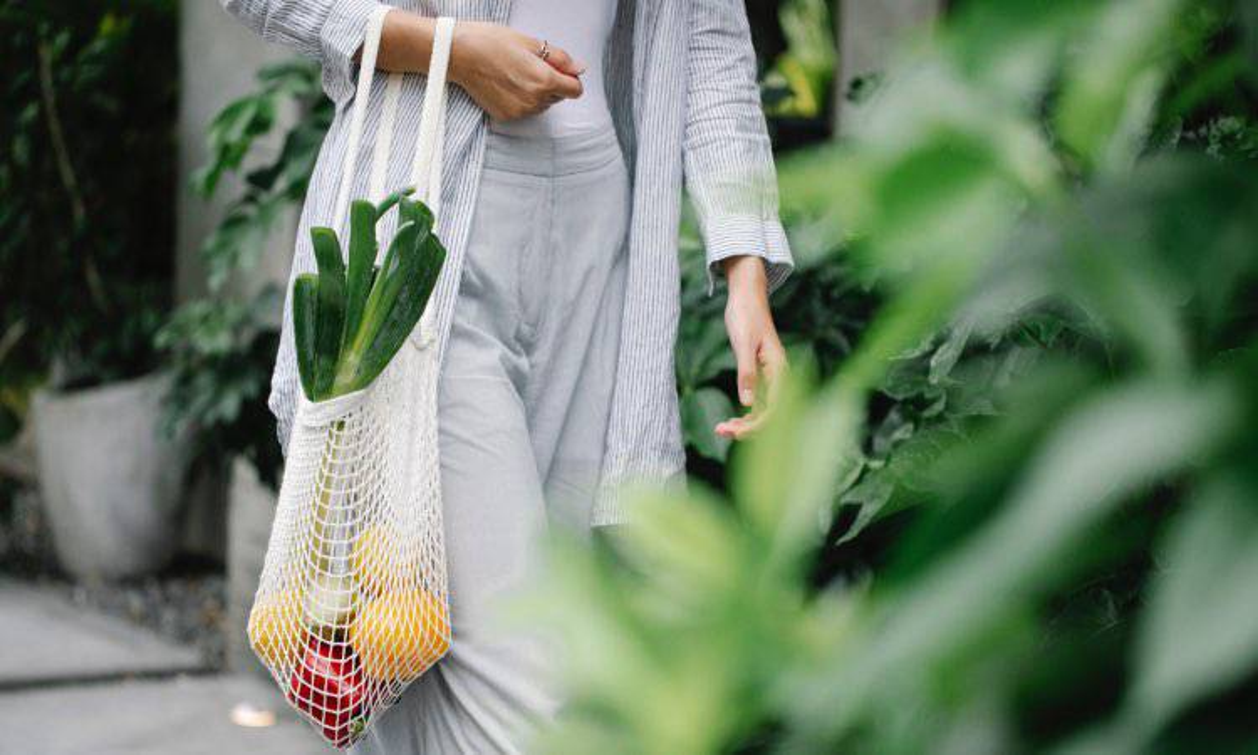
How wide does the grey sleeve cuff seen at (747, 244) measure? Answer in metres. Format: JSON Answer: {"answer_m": 0.09}
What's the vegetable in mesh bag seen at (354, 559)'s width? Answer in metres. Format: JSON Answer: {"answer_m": 0.10}
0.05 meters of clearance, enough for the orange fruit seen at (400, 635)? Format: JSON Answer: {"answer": false}
